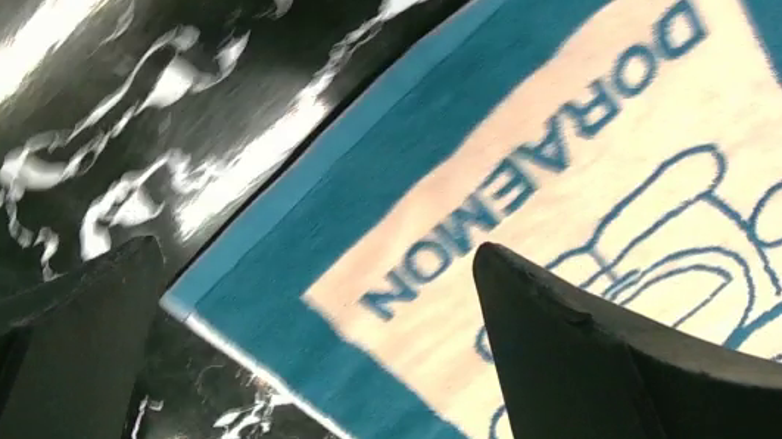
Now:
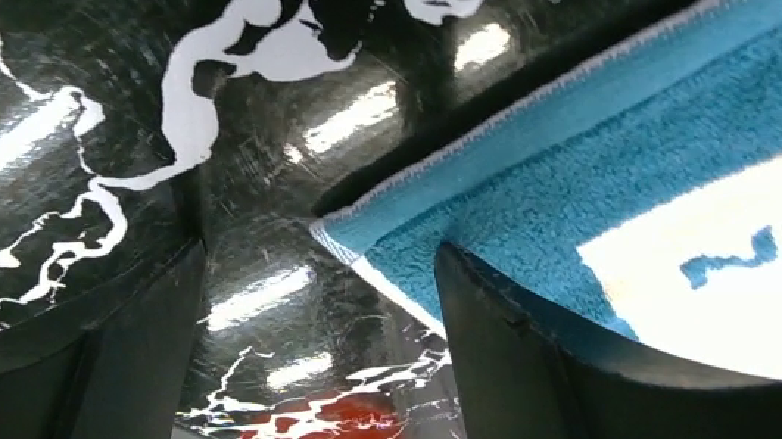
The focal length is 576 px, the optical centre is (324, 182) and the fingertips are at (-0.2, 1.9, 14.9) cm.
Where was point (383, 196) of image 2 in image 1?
[190, 274]
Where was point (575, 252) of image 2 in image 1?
[300, 301]
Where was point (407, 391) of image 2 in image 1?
[258, 436]
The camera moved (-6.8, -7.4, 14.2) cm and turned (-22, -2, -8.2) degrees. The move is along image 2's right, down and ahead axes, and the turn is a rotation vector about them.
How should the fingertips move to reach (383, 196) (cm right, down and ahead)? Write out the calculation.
Same point in image 1: (190, 274)
Lens distortion: small
With the camera's turn undone = (190, 274) rotated by (22, 2, 8.2) degrees = (213, 32)
Disparity in x = 213 - 383 = -170 px
Pixels from centre = 213 - 324 = -111 px
Depth = (focal length * move right - pixels from centre * move ahead) / disparity = (576 * (-6.8) - (-111) * 14.2) / (-170) = (-3916.8 - (-1576.2)) / (-170) = -2340.6 / (-170) = 13.8 cm
Right of the camera = (x - centre x) * depth / focal length = (383 - 324) * 13.8 / 576 = 1.4 cm
Down from the camera = (y - centre y) * depth / focal length = (196 - 182) * 13.8 / 576 = 0.3 cm
Offset = (right, down, depth) - fingertips = (1.4, 0.3, 13.8) - (-0.2, 1.9, 14.9) = (1.6, -1.6, -1.1) cm
Between the fingers? no
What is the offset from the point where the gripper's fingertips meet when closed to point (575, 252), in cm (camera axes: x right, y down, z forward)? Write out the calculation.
Same point in image 1: (300, 301)
Lens distortion: small
With the camera's turn undone = (300, 301) rotated by (22, 2, 8.2) degrees = (320, 75)
Disparity in x = 320 - 575 = -255 px
Pixels from centre = 320 - 324 = -4 px
Depth = (focal length * move right - pixels from centre * move ahead) / disparity = (576 * (-6.8) - (-4) * 14.2) / (-255) = (-3916.8 - (-56.8)) / (-255) = -3860 / (-255) = 15.1 cm
Right of the camera = (x - centre x) * depth / focal length = (575 - 324) * 15.1 / 576 = 6.6 cm
Down from the camera = (y - centre y) * depth / focal length = (252 - 182) * 15.1 / 576 = 1.8 cm
Offset = (right, down, depth) - fingertips = (6.6, 1.8, 15.1) - (-0.2, 1.9, 14.9) = (6.8, -0.1, 0.2) cm
Between the fingers? no
